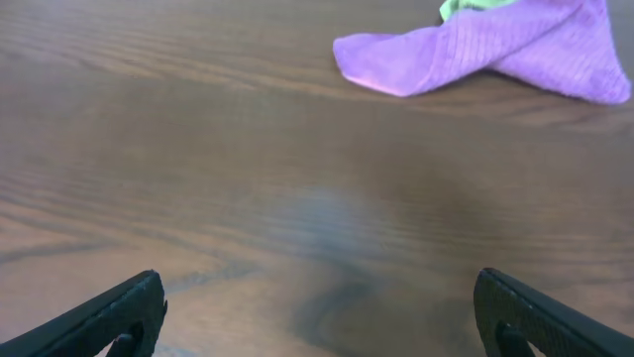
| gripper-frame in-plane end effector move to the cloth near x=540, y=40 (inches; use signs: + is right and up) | (9.2, 2.5) |
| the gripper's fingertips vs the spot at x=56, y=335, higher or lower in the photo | higher |
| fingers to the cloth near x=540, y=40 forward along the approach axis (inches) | 11.4 |
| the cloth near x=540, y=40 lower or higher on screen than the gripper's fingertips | higher |
